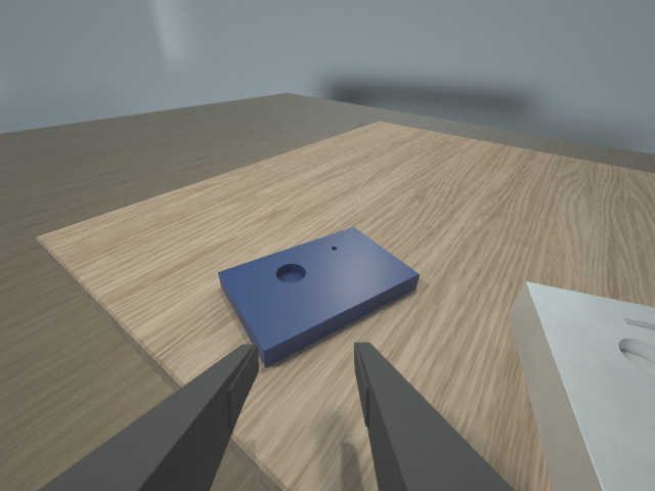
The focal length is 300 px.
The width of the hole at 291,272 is 0.024 meters.
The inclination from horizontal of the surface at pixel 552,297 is 0°.
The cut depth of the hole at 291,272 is 0.009 meters.
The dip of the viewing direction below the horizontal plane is 35°.
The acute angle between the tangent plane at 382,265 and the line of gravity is 90°.
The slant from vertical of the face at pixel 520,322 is 0°.
